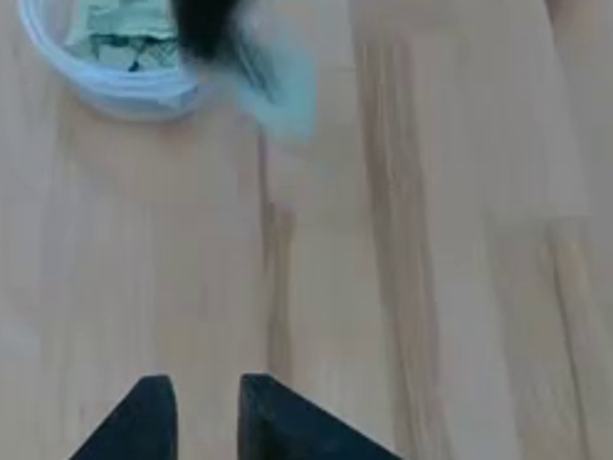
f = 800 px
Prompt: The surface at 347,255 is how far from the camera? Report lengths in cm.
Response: approx. 35.5 cm

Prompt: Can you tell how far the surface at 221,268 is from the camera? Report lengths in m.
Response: approx. 0.344 m

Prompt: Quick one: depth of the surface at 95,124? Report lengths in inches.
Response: approx. 14.5 in

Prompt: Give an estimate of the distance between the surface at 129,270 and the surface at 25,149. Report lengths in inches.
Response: approx. 3.2 in

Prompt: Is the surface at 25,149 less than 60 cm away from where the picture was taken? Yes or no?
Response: yes

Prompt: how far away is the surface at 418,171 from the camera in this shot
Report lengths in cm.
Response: approx. 37.9 cm

